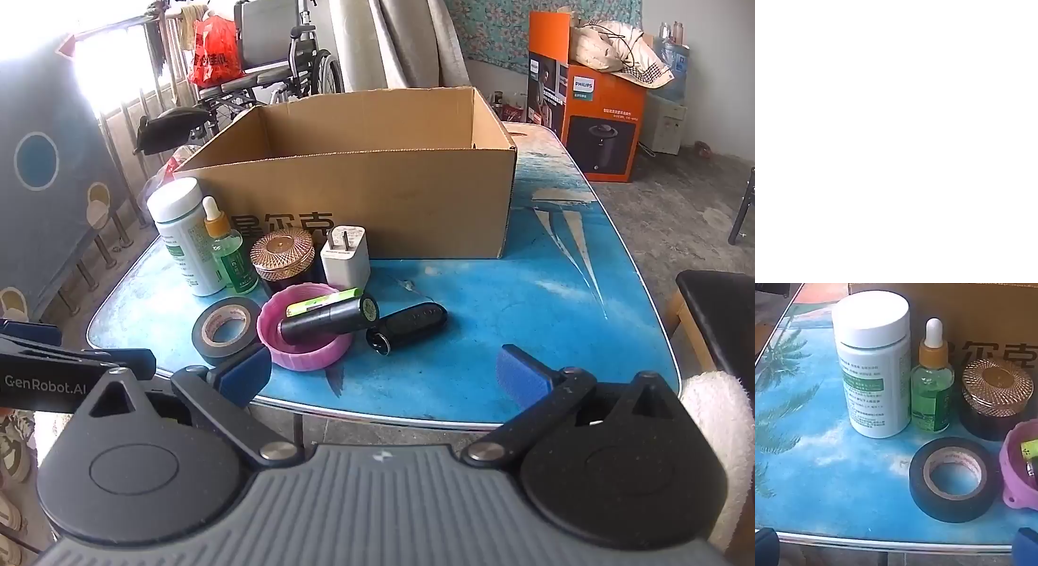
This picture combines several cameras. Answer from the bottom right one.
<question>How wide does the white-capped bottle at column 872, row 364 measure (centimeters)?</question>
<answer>5.0 centimeters</answer>
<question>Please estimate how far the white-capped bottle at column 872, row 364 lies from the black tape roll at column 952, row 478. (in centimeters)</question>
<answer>10.3 centimeters</answer>
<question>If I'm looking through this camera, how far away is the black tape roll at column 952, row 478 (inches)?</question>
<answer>10.6 inches</answer>
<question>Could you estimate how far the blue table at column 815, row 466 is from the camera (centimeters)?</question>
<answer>28.2 centimeters</answer>
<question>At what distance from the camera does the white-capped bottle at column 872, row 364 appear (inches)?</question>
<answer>9.2 inches</answer>
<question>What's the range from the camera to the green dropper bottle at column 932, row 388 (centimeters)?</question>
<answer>26.0 centimeters</answer>
